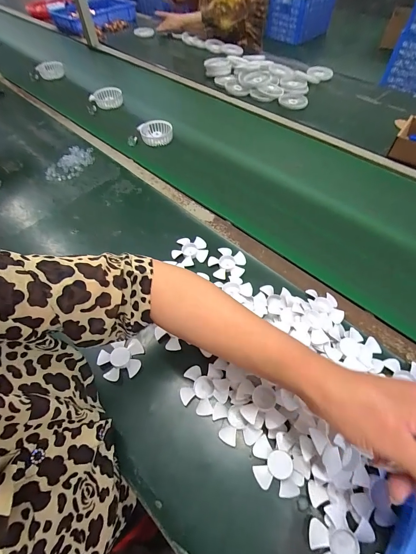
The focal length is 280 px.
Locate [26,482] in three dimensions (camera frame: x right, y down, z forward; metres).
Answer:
(-0.152, 0.172, 0.233)

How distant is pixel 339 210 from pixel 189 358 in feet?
1.486

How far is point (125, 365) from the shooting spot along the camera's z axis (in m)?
0.444

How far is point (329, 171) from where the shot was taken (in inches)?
28.21

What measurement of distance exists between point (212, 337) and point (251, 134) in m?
0.739

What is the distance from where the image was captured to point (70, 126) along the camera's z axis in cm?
82.1

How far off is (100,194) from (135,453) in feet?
1.764

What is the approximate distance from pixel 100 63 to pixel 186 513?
1415 mm

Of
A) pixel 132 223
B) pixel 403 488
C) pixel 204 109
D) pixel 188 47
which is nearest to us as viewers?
pixel 403 488

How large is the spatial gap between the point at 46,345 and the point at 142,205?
0.425 metres

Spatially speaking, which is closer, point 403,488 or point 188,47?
point 403,488

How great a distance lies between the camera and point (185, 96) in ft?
3.168

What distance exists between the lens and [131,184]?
0.676 m

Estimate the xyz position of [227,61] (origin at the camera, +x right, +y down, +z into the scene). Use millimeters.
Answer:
(66, -736, 951)

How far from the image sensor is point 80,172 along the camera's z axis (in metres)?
0.701

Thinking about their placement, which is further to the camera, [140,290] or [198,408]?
[198,408]

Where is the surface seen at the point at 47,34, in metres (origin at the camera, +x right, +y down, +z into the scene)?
(-0.729, -1.102, 1.262)

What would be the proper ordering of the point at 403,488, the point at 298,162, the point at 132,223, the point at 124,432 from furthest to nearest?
the point at 298,162
the point at 132,223
the point at 124,432
the point at 403,488

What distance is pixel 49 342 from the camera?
28.0 centimetres

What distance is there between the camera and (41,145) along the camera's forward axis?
0.773 metres

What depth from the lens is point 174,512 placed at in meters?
0.348

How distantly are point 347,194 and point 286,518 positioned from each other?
25.69 inches

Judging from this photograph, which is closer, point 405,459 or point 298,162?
point 405,459
